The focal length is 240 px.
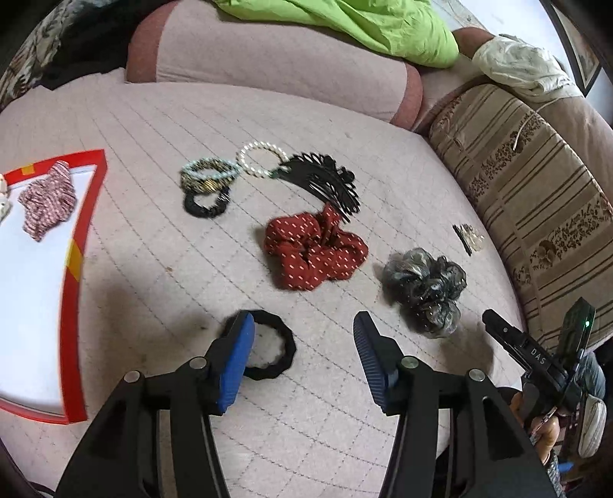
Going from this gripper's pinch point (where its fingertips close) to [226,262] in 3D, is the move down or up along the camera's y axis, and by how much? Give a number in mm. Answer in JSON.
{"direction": "up", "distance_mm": 29}

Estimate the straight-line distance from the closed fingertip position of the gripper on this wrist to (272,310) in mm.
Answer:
68

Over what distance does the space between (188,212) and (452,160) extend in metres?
0.67

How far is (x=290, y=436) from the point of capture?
140 mm

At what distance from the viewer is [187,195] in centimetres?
21.3

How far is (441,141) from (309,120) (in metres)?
0.44

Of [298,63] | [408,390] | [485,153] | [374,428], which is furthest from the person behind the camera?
[485,153]

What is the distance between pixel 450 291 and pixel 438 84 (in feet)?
2.26

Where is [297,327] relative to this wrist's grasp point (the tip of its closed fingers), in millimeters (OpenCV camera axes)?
(-6, 25, 62)

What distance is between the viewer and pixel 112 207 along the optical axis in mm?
175

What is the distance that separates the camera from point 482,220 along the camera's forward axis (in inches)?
18.57

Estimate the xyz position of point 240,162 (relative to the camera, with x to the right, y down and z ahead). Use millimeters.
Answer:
(-78, -113, 262)

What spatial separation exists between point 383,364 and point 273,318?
0.403 ft

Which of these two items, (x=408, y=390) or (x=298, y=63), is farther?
(x=298, y=63)

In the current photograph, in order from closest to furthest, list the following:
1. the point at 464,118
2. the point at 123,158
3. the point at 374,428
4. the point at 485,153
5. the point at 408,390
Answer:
the point at 408,390 < the point at 374,428 < the point at 123,158 < the point at 485,153 < the point at 464,118

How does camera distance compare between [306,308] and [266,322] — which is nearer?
[266,322]

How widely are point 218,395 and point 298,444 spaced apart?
125 millimetres

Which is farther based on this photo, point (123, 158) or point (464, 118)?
point (464, 118)

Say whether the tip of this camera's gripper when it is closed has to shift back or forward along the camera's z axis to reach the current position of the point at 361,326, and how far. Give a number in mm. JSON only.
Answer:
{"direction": "back", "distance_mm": 26}

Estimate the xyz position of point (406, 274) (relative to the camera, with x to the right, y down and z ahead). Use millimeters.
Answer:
(110, 19, 237)

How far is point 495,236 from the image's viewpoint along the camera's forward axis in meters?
0.43

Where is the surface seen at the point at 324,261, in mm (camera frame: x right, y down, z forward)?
(17, 4, 208)

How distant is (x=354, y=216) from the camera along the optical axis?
0.29m

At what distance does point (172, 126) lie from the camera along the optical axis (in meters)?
0.26

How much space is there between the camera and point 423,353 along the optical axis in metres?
0.22

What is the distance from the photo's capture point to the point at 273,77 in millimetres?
416

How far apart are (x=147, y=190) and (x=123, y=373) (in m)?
0.18
